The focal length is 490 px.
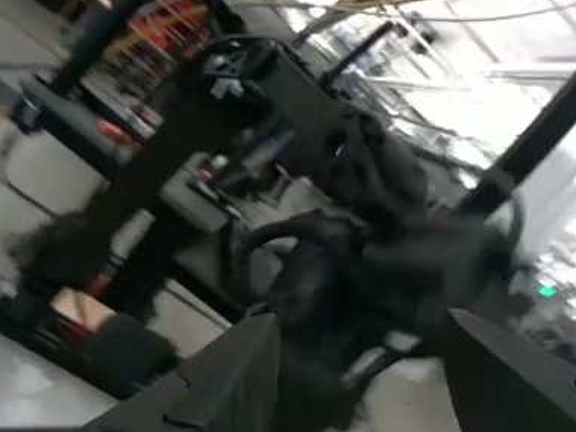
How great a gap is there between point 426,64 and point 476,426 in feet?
17.179

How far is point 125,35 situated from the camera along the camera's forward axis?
103.0 cm

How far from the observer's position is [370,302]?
0.263 m

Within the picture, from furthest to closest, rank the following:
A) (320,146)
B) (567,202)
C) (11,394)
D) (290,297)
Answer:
1. (567,202)
2. (11,394)
3. (320,146)
4. (290,297)

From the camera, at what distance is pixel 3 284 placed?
63.5 cm

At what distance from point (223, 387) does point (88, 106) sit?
3.669 ft

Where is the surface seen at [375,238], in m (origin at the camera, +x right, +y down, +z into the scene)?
(0.051, 0.013, 0.282)

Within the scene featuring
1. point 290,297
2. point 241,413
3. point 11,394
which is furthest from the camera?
point 11,394

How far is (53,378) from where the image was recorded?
58.8cm

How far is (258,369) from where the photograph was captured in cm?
8.2

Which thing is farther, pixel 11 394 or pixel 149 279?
pixel 149 279

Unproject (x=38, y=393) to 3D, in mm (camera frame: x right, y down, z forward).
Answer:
(-280, 200, 556)

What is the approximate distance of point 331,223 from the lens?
0.297m

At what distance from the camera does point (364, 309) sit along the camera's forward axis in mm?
267

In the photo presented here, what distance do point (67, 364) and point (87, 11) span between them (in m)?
5.867

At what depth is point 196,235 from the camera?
3.370 ft

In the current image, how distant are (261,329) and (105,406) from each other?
0.597 metres

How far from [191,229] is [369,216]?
2.528 ft

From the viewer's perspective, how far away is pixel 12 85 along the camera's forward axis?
3.808 meters

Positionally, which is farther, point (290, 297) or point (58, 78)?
point (58, 78)

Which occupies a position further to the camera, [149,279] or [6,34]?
[6,34]

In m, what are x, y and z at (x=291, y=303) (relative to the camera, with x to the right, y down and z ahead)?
(0.002, 0.049, 0.273)

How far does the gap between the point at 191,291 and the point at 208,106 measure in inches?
22.90
